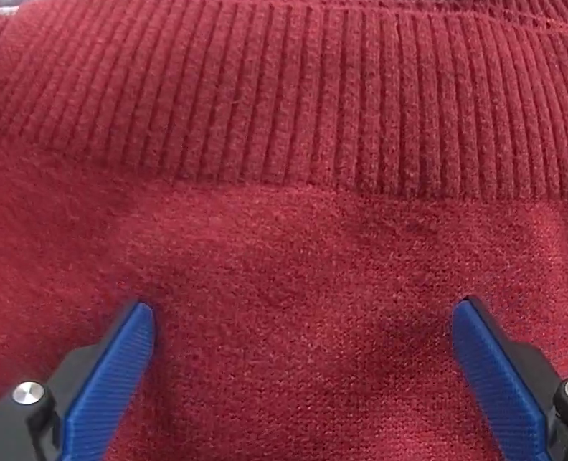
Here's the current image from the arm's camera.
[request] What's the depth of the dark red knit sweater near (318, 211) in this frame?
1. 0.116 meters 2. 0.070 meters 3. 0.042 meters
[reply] 1.
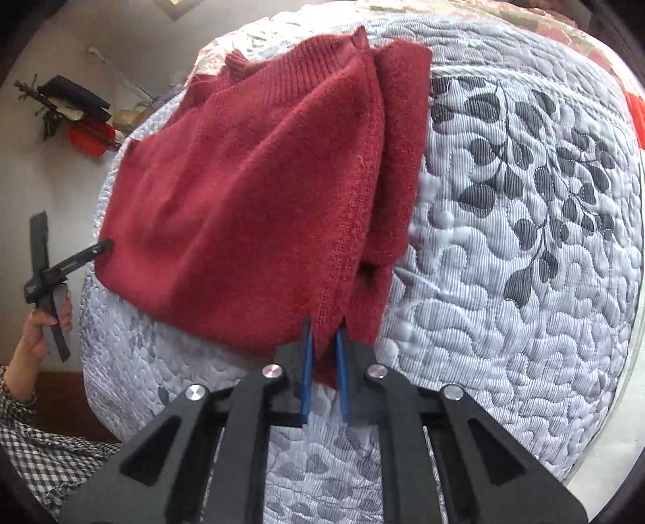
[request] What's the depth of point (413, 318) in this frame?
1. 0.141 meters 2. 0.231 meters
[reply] 1.
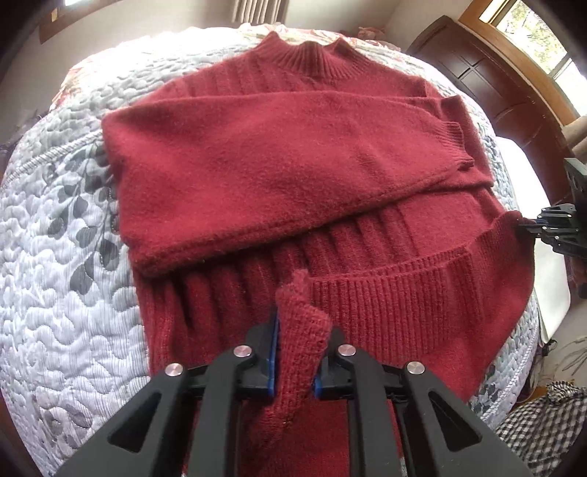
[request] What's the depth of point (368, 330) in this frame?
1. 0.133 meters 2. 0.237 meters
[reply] 1.
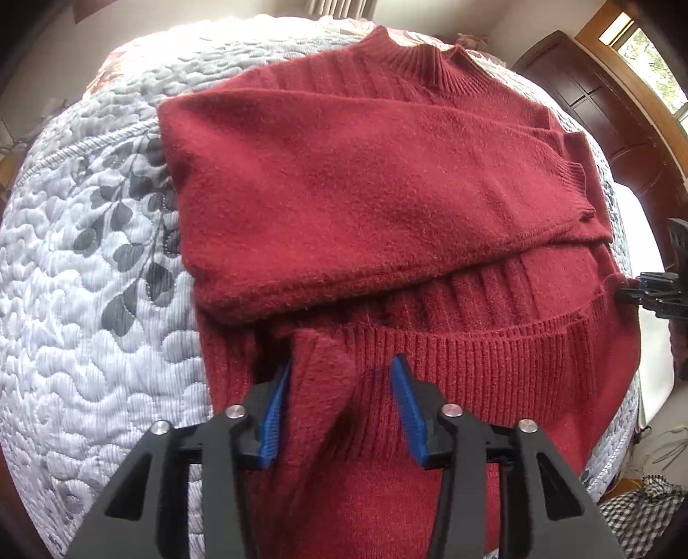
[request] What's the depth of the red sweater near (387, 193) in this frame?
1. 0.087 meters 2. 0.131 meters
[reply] 2.
